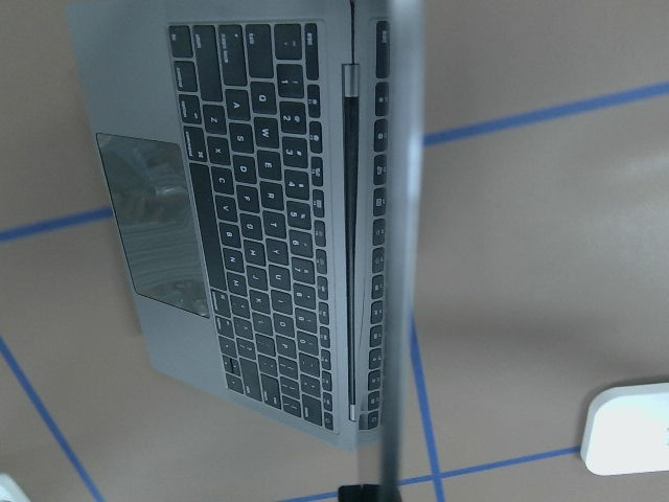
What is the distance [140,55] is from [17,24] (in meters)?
0.12

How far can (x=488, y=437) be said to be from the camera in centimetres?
54.8

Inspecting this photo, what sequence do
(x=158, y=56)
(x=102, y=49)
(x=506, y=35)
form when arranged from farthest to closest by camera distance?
(x=506, y=35) → (x=102, y=49) → (x=158, y=56)

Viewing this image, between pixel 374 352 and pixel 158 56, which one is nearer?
pixel 158 56

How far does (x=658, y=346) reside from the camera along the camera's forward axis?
1.636 ft

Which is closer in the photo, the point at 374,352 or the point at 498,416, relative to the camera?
the point at 374,352

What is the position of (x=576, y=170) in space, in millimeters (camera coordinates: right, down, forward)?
(208, -71, 417)

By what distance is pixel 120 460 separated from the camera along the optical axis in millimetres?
561

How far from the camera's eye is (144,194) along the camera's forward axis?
379 mm

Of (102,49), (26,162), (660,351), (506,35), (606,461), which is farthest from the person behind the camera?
(606,461)

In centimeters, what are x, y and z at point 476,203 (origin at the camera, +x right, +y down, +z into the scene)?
(12.5, -4.4, 42.9)

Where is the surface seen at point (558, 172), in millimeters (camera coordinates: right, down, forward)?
(193, -70, 417)

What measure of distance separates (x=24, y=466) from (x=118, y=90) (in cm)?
47.3

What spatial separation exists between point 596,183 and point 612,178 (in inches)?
0.54

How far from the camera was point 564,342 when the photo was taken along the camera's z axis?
1.613 feet

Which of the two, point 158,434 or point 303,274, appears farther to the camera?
point 158,434

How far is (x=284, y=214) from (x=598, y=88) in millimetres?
274

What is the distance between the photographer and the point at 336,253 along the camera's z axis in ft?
1.04

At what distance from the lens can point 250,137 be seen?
12.08 inches

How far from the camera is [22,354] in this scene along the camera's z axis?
0.49m

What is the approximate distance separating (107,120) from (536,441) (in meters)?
0.54

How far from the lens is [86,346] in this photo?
0.49m

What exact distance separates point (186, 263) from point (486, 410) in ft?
1.17
